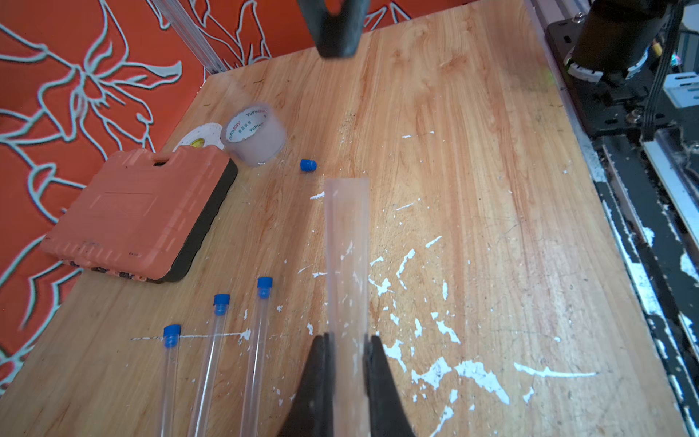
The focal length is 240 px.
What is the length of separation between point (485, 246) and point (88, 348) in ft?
1.663

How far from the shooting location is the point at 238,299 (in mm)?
293

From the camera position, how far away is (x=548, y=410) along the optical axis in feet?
0.565

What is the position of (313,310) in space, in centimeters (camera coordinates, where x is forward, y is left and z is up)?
(25.8, 4.3, -9.8)

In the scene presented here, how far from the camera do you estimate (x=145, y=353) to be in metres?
0.295

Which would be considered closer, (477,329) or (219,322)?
(477,329)

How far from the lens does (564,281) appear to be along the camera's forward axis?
0.205 meters

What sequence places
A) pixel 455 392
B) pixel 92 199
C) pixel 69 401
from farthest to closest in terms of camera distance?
pixel 92 199, pixel 69 401, pixel 455 392

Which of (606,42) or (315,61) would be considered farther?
(315,61)

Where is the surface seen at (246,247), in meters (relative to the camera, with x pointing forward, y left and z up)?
(0.328, 0.144, -0.046)

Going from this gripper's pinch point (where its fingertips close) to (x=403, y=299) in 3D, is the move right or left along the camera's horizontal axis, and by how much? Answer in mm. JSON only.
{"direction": "right", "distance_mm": 48}

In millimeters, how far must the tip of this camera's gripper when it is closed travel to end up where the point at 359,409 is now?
22

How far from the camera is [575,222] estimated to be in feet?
0.735

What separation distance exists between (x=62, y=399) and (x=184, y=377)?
0.595 ft

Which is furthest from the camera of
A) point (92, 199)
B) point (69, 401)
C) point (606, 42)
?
point (92, 199)

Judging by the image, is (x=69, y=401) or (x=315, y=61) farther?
(x=315, y=61)

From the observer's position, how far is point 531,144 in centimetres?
27.5

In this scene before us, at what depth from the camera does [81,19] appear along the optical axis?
1.477 ft

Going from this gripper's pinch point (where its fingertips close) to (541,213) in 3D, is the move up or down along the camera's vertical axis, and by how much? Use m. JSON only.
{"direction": "up", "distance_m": 0.049}

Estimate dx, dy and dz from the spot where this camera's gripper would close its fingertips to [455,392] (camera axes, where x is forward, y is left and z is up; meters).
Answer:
(0.096, -0.079, -0.083)

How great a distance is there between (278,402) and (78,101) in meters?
0.596

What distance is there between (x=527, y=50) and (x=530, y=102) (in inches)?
4.04

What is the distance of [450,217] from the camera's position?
0.861 ft

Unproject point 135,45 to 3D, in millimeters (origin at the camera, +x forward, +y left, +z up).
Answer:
(532, 476, 338)

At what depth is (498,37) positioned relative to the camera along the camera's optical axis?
1.247 feet

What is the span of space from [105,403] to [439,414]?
14.35 inches
